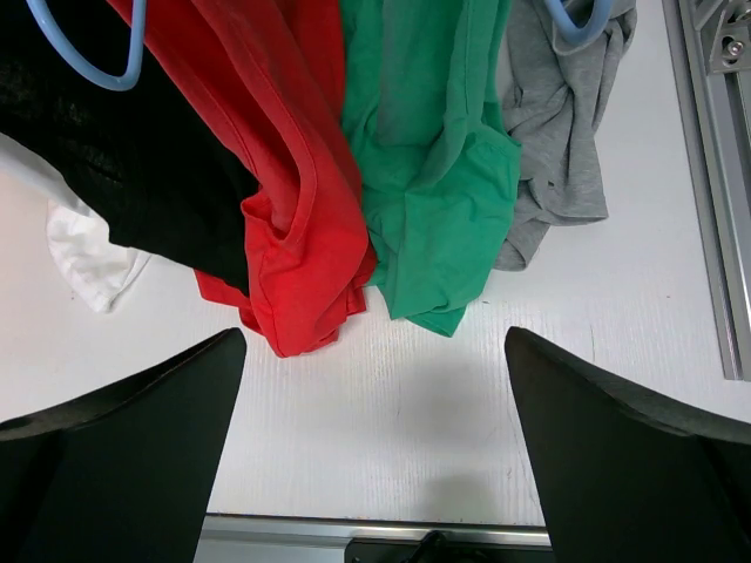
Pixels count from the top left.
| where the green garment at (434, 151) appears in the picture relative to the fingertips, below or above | above |
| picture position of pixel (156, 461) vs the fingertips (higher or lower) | lower |
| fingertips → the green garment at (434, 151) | 19.9 cm |
